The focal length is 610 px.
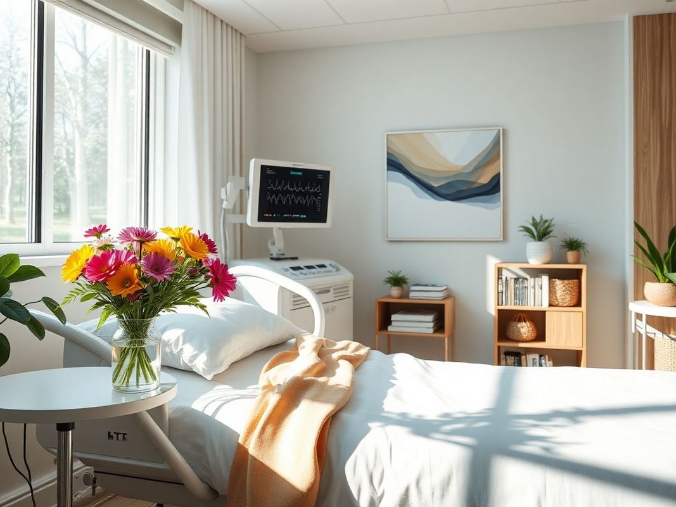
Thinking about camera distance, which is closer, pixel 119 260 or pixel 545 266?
pixel 119 260

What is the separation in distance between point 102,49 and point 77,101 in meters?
0.33

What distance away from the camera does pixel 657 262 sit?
10.3ft

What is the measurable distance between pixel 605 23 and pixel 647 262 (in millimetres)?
1462

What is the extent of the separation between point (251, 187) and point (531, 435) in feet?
7.43

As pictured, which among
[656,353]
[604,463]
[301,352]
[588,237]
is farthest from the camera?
[588,237]

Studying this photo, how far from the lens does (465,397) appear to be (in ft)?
5.81

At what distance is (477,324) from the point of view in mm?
3952

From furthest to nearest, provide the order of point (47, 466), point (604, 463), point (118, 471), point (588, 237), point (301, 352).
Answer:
point (588, 237) → point (47, 466) → point (301, 352) → point (118, 471) → point (604, 463)

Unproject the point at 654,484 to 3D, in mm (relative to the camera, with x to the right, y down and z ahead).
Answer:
(669, 489, 1296)

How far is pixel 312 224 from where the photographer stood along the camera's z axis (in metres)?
3.69

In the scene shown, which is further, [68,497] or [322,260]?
[322,260]

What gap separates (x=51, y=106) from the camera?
263 cm

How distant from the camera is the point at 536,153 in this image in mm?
3816

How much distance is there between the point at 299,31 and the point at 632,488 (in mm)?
3316

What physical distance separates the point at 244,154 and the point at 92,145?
112 cm

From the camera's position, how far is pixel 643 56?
3535mm

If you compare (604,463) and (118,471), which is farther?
(118,471)

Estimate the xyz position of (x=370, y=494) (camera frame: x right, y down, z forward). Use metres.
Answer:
(0.08, 0.56, 1.43)

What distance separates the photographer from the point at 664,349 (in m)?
3.09

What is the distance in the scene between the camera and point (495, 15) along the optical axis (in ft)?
11.8

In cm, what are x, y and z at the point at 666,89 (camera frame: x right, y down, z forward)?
(189, -94, 352)

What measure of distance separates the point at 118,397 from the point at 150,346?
5.4 inches
